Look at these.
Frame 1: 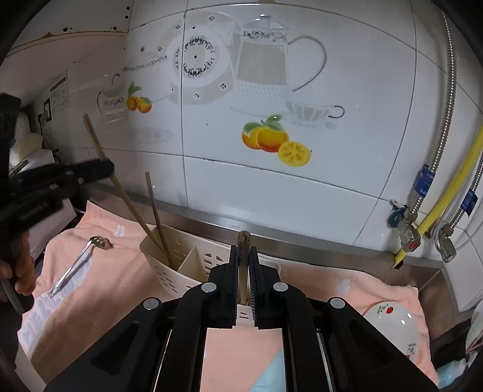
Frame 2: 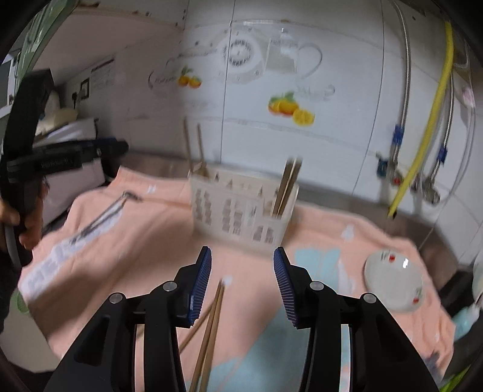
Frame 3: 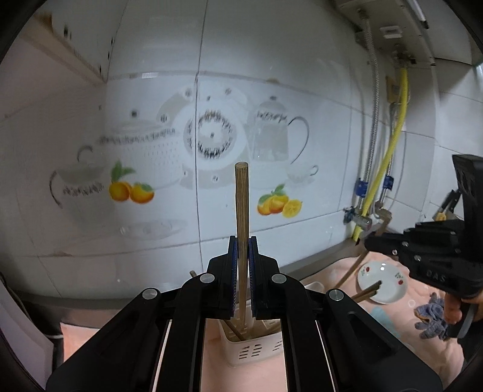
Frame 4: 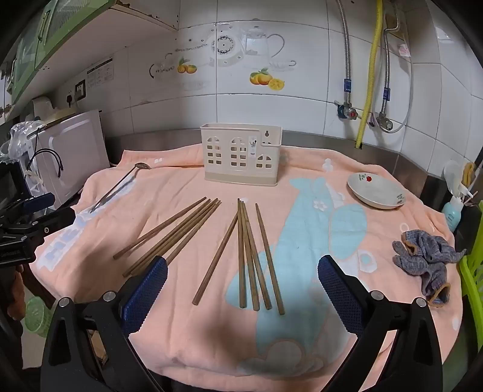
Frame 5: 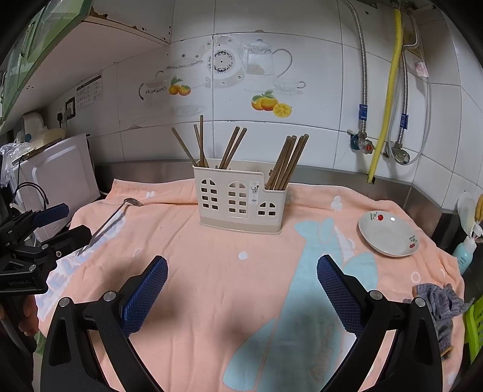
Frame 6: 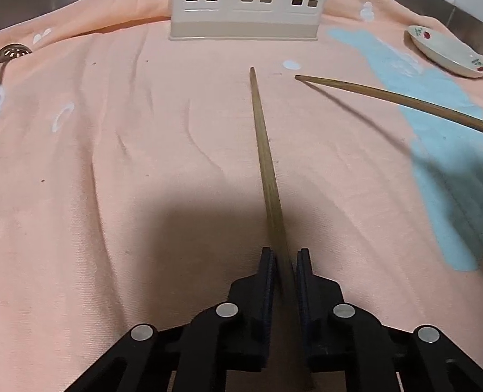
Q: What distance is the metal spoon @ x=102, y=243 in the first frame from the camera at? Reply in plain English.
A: Depth: 356 mm.
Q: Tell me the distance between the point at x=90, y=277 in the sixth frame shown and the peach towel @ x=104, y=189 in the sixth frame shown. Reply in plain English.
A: Roughly 52 mm.
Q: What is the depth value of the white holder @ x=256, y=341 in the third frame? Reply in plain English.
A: It's 203 mm away.
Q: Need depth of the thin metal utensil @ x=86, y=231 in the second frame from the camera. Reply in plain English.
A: Close to 346 mm.
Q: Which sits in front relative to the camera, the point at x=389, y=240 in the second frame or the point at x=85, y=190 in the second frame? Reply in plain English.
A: The point at x=389, y=240 in the second frame is closest.
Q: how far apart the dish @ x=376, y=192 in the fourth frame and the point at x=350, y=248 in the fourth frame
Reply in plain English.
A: Around 268 mm, point to point.
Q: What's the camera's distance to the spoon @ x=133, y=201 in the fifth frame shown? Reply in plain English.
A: About 459 mm.
